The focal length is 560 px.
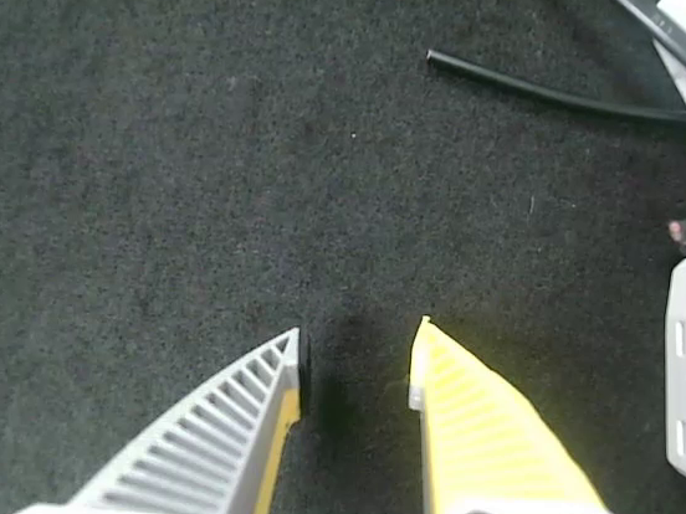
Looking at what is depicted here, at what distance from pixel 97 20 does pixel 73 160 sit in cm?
3.7

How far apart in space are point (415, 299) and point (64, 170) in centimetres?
9.3

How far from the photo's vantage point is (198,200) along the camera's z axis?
0.140 metres

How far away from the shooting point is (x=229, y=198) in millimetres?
140

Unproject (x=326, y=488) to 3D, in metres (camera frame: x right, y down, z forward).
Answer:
(-0.004, 0.054, 0.133)

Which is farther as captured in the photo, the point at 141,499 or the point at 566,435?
the point at 566,435

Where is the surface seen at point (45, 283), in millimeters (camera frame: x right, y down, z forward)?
(-73, 7, 138)

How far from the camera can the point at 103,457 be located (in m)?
0.135

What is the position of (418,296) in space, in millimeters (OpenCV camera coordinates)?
(18, 9, 137)

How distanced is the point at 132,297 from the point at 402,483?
7.8 centimetres

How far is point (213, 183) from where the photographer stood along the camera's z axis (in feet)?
0.460

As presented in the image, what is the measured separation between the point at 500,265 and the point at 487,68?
0.049 m

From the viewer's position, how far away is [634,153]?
14.0cm

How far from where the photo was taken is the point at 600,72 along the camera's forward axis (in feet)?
0.465

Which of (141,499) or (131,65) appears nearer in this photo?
(141,499)

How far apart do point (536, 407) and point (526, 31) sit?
9.2 centimetres

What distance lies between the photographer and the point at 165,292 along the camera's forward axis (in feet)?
0.452

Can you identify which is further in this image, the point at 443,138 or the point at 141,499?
the point at 443,138

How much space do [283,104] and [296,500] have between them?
0.096 m

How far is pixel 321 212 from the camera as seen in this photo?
0.456 ft

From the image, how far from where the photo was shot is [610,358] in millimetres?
135
